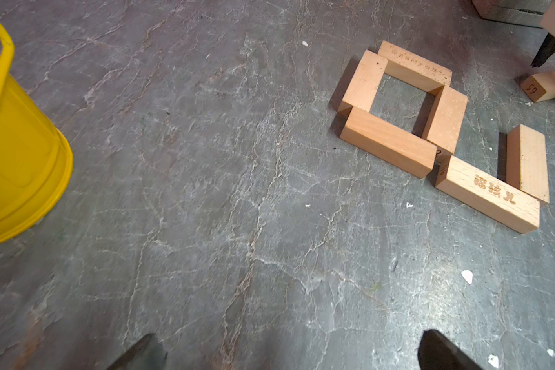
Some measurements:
Jaw opening for the block @ column 502, row 202 (centimetres)?
3
